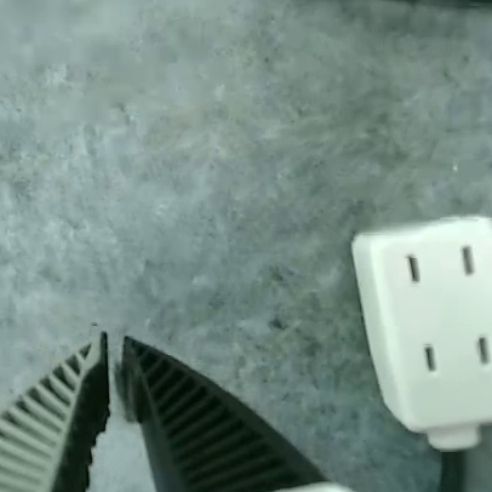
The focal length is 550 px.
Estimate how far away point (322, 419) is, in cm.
15.0
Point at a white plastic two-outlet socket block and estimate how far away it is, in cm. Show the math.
Position in the image: (433, 281)
Edge pixels: (423, 224), (462, 447)
Apparent size = √((462 - 423)² + (447 - 224)²) = 226 px
True size ≈ 5.7 cm
Distance from the camera = focal length · true size / apparent size = 550 · 5.7 / 226 = 13.9 cm
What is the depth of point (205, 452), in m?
0.086
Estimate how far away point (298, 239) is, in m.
0.154
